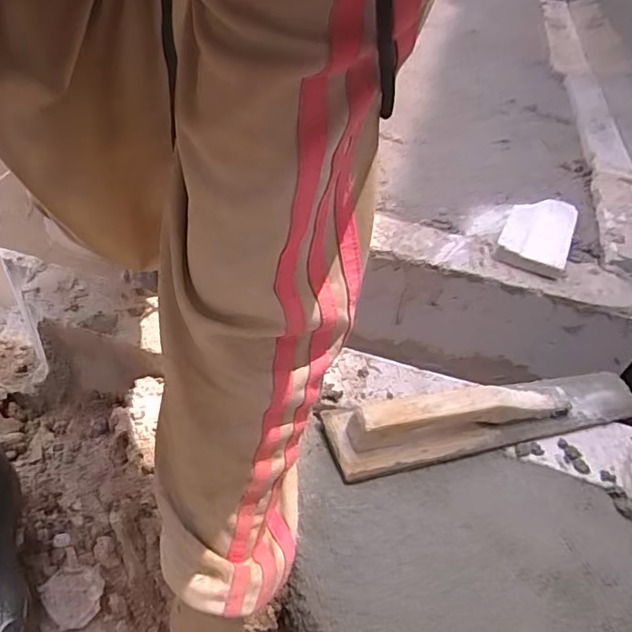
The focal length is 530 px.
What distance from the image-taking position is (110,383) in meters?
0.670

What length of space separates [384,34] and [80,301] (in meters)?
0.570

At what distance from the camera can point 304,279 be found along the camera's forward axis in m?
0.286

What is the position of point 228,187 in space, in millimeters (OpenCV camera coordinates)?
(-40, -56, 230)

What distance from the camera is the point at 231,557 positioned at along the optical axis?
0.347m

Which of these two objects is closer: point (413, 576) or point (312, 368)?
point (312, 368)

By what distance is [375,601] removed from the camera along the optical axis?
0.473 meters

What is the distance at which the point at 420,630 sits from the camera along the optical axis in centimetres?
46.3

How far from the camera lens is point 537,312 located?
85.0 cm

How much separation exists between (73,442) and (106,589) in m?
0.207

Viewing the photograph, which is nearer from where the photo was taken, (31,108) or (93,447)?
(31,108)

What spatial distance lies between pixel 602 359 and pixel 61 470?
2.723 feet

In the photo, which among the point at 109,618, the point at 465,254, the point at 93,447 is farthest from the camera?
the point at 465,254

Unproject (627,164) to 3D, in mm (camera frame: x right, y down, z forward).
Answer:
(582, -287, 1093)

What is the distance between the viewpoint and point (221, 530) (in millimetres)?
340

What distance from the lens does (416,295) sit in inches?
34.00

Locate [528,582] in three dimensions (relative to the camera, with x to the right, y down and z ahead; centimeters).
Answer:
(19.2, 24.6, 51.1)

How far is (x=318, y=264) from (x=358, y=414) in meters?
0.285

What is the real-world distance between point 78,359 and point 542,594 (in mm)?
573

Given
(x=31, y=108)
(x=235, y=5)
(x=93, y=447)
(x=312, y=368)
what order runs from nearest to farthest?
(x=235, y=5)
(x=312, y=368)
(x=31, y=108)
(x=93, y=447)

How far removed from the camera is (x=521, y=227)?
2.876 feet

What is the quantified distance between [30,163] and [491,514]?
582 millimetres

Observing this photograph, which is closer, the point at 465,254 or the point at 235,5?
the point at 235,5
